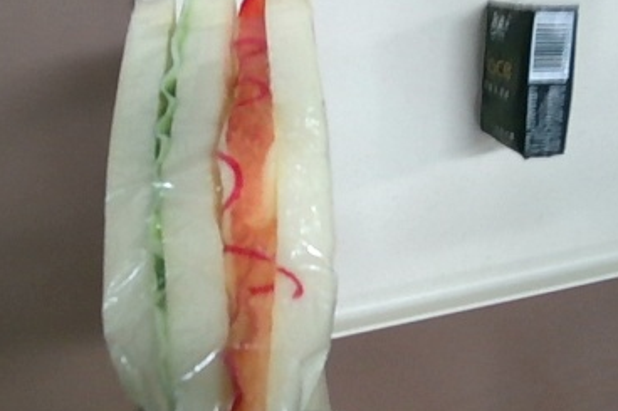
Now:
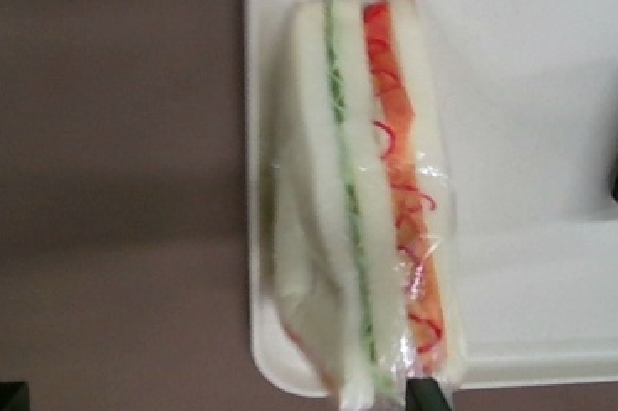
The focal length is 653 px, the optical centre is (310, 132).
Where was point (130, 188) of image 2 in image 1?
[75, 191]
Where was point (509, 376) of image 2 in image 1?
[439, 310]
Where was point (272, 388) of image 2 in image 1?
hidden
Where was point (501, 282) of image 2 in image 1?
[409, 224]
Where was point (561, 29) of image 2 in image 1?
out of view
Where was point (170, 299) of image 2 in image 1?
hidden
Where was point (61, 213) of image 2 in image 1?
[21, 223]
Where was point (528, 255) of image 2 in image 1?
[426, 196]
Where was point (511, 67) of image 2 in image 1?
[368, 35]
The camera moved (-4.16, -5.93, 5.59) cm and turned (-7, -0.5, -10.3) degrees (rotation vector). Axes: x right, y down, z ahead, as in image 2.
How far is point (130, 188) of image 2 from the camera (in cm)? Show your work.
Match in image 1: (75, 191)
Lens distortion: small
Without the rotation = (75, 191) rotated by (7, 0.5, 10.3) degrees = (82, 69)
Shift in y = 69 - 188 = -119 px
Pixels from centre = 69 - 132 = -63 px
Depth = (focal length * move down - pixels from centre * move ahead) / shift = (653 * (-5.93) - (-63) * 5.59) / (-119) = (-3872.29 - (-352.17)) / (-119) = -3520.12 / (-119) = 29.6 cm
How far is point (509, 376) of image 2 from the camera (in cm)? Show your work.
Match in image 1: (439, 310)
Lens distortion: small
Without the rotation = (439, 310) rotated by (7, 0.5, 10.3) degrees = (415, 247)
Shift in y = 247 - 376 = -129 px
Pixels from centre = 247 - 132 = 115 px
Depth = (focal length * move down - pixels from centre * move ahead) / shift = (653 * (-5.93) - 115 * 5.59) / (-129) = (-3872.29 - 642.85) / (-129) = -4515.14 / (-129) = 35.0 cm
